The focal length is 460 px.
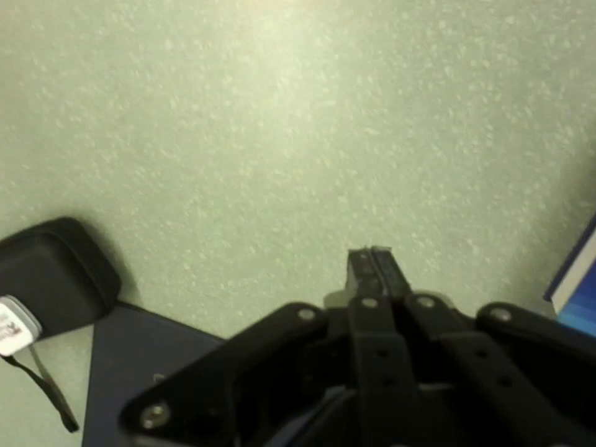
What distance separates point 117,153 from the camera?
1.299ft

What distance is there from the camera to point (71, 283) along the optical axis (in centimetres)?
39.8

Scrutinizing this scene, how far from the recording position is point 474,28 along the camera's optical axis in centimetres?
29.2

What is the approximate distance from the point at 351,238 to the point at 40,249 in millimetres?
268

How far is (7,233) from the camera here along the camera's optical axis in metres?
0.467

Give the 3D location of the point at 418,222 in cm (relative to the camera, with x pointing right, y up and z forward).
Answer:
(9.1, 0.1, 35.0)

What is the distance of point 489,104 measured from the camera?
1.008 feet

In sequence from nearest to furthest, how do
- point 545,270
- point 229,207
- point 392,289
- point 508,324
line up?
point 508,324 < point 392,289 < point 545,270 < point 229,207

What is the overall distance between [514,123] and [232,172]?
21.0 cm

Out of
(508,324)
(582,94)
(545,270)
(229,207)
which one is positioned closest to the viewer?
(508,324)

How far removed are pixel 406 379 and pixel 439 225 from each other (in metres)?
0.272

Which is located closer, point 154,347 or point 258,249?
point 258,249

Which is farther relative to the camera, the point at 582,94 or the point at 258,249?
the point at 258,249

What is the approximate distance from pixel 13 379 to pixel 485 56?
2.054ft

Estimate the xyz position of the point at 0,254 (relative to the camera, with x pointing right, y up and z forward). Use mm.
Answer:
(-268, -28, 403)

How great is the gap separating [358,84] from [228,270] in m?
0.198

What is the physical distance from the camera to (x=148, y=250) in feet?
1.405

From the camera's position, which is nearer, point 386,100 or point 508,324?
point 508,324

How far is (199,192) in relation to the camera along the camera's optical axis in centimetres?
39.0

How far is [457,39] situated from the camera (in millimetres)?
297

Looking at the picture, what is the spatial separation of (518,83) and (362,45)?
0.104 meters

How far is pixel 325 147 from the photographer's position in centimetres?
34.6

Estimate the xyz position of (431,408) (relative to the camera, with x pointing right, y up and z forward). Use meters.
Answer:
(0.026, -0.036, 0.090)
